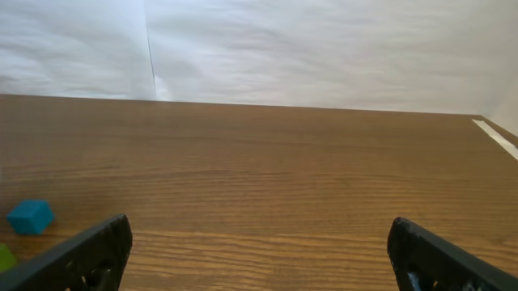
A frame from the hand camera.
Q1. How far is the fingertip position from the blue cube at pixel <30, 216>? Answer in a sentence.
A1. Right now, the blue cube at pixel <30, 216> is 12.5 in from the gripper tips.

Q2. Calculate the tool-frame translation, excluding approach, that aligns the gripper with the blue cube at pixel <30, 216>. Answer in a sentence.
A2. To line the gripper up with the blue cube at pixel <30, 216> in its own frame, it should move 10.0 in left and 5.1 in down.

